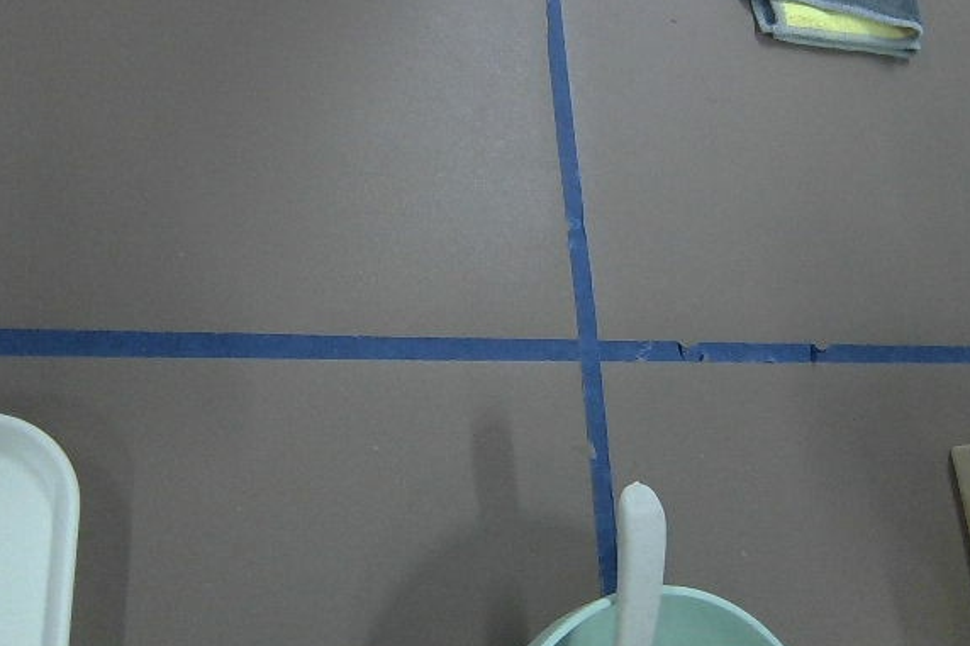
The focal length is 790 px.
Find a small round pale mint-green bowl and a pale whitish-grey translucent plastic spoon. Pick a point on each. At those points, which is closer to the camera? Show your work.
Small round pale mint-green bowl: at (706, 629), depth ≈ 29.2 cm
Pale whitish-grey translucent plastic spoon: at (641, 521), depth ≈ 26.5 cm
Compare the depths: 26.5 < 29.2
Closer: pale whitish-grey translucent plastic spoon
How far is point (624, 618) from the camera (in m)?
0.27
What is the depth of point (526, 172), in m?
0.37
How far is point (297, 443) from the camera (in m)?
0.30
